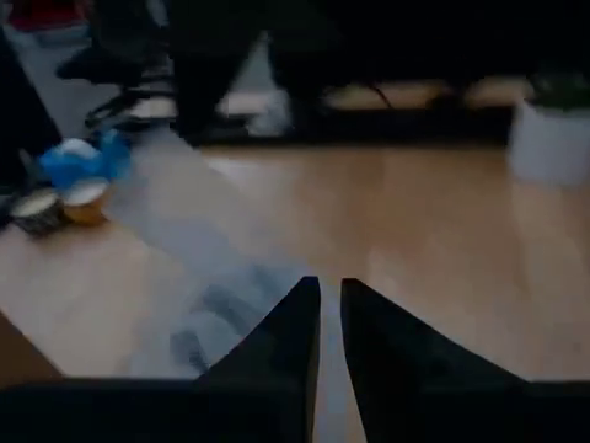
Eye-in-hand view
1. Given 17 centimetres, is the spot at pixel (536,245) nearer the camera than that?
No.
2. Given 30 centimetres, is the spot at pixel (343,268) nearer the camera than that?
No.
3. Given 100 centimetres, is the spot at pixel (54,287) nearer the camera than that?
Yes.
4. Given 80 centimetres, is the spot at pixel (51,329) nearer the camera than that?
Yes.
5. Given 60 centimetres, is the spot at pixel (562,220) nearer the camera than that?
Yes.
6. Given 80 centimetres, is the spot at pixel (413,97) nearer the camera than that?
Yes.
